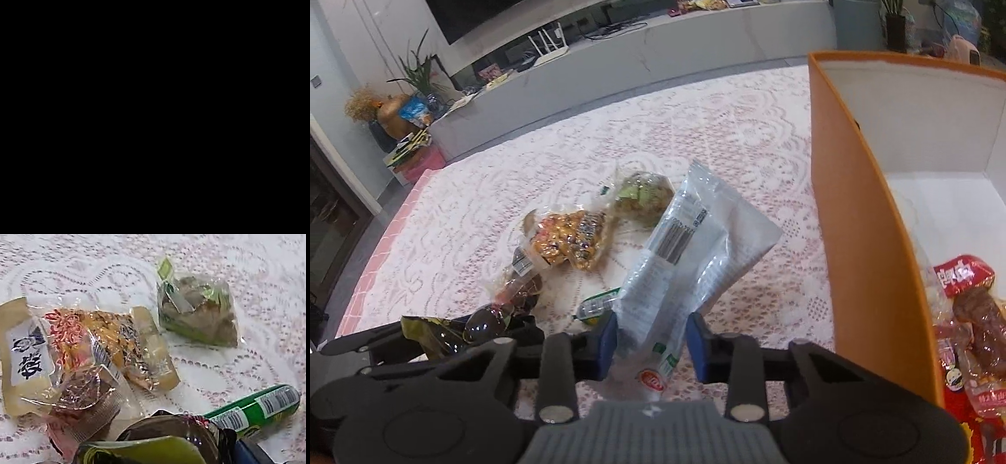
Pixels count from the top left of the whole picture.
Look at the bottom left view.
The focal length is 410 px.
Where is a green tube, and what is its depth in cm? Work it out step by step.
Position in the image: (256, 409)
Endpoints: (248, 395), (261, 426)
Span in the image = sqrt((261 - 248)**2 + (426 - 395)**2) = 34 px
Actual span ~ 2.0 cm
Distance = focal length * actual span / span in the image = 410 * 2.0 / 34 = 24.1 cm
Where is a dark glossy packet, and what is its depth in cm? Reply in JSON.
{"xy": [174, 455], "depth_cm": 12.0}
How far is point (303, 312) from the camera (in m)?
0.373
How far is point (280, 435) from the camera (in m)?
0.252
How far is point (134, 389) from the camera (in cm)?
25.2
